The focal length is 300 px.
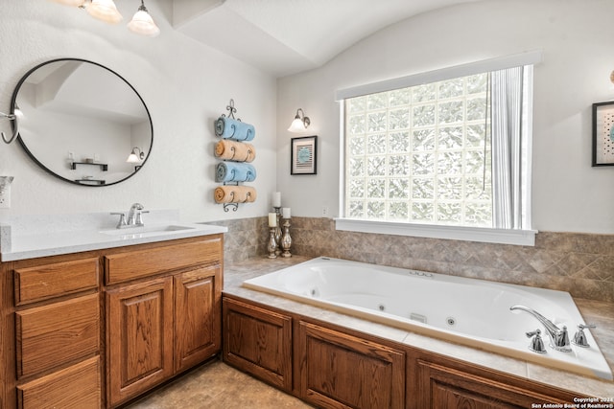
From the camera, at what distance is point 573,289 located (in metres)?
2.09

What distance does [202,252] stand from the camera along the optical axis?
6.96 ft

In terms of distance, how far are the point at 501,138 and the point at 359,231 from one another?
1.42 metres

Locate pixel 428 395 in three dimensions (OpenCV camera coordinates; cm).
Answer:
(57, 90, 141)

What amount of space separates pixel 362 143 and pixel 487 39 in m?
1.31

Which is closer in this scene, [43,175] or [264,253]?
[43,175]

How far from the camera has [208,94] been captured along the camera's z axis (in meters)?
2.79

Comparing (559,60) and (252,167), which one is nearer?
(559,60)

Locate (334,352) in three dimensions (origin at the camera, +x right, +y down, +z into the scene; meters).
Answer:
(0.15, 0.84, 1.70)

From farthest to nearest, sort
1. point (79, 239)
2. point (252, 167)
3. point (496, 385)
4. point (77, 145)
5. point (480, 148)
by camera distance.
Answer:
point (252, 167)
point (480, 148)
point (77, 145)
point (79, 239)
point (496, 385)

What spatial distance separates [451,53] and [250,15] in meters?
1.66

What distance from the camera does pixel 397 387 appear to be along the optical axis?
150 cm

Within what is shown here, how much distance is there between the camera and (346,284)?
9.26 ft

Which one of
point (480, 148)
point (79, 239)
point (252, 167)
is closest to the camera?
point (79, 239)

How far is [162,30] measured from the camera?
7.91 ft

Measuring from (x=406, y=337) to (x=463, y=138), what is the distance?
1.82 m

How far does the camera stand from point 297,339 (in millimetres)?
1843

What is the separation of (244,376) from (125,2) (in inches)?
110

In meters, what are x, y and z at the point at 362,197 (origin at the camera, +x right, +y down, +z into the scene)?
(0.57, -0.07, 3.11)

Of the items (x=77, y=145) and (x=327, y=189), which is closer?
(x=77, y=145)

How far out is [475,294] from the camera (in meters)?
2.27

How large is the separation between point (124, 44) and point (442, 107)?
2.59m

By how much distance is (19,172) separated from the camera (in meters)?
1.73
